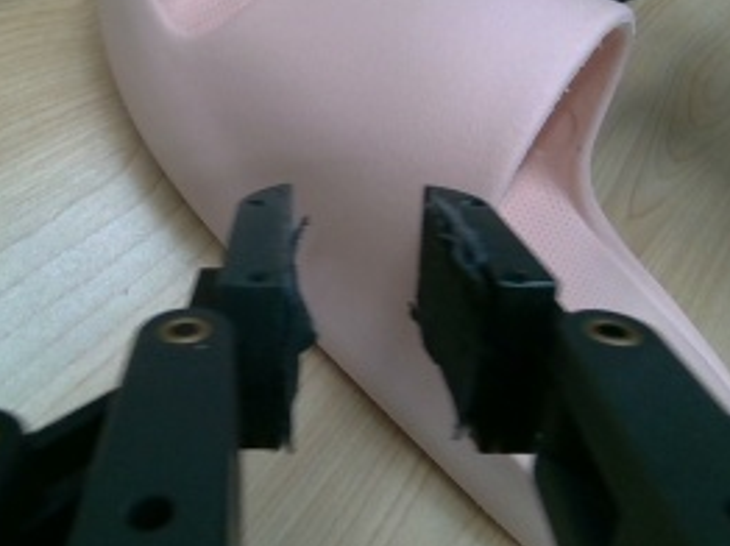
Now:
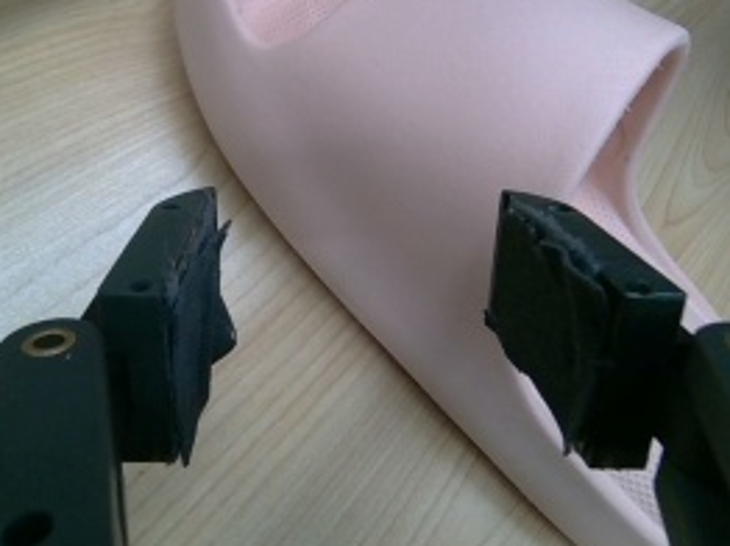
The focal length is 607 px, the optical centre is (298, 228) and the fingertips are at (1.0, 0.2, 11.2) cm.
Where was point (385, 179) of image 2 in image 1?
[315, 174]
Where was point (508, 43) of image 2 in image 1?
[439, 24]
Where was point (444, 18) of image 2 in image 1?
[373, 0]
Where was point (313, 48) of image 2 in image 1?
[237, 37]
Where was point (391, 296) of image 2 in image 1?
[329, 300]
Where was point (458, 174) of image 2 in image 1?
[389, 166]
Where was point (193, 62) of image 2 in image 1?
[117, 56]
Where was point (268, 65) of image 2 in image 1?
[191, 56]
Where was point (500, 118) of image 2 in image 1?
[431, 104]
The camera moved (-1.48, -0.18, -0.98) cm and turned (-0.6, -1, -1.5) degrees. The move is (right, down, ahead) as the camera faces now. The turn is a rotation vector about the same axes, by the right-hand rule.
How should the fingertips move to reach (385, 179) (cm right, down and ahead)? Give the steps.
Same point in image 1: (315, 174)
Lens distortion: small
Without the rotation = (315, 174) rotated by (0.6, 1, 1.5) degrees = (327, 168)
Shift in x = 327 − 385 = -58 px
Pixels from centre = 327 − 298 = 29 px
Depth = (focal length × move right − pixels from centre × move ahead) ÷ shift = (607 × (-1.48) − 29 × (-0.98)) ÷ (-58) = (-898.36 − (-28.42)) ÷ (-58) = -869.94 ÷ (-58) = 15.0 cm
Right of the camera = (x − centre x) × depth ÷ focal length = (385 − 298) × 15.0 ÷ 607 = 2.1 cm
Down from the camera = (y − centre y) × depth ÷ focal length = (179 − 228) × 15.0 ÷ 607 = -1.2 cm
From the fingertips = (right, down, depth) − fingertips = (2.1, -1.2, 15.0) − (1.0, 0.2, 11.2) = (1.1, -1.4, 3.8) cm
Between the fingers? no
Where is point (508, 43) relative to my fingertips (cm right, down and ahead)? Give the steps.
Same point in image 1: (439, 24)
Lens distortion: small
Without the rotation = (439, 24) rotated by (0.6, 1, 1.5) degrees = (456, 20)
Shift in x = 456 − 508 = -52 px
Pixels from centre = 456 − 298 = 158 px
Depth = (focal length × move right − pixels from centre × move ahead) ÷ shift = (607 × (-1.48) − 158 × (-0.98)) ÷ (-52) = (-898.36 − (-154.84)) ÷ (-52) = -743.52 ÷ (-52) = 14.3 cm
Right of the camera = (x − centre x) × depth ÷ focal length = (508 − 298) × 14.3 ÷ 607 = 4.9 cm
Down from the camera = (y − centre y) × depth ÷ focal length = (43 − 228) × 14.3 ÷ 607 = -4.4 cm
From the fingertips = (right, down, depth) − fingertips = (4.9, -4.4, 14.3) − (1.0, 0.2, 11.2) = (3.9, -4.6, 3.1) cm
Between the fingers? no
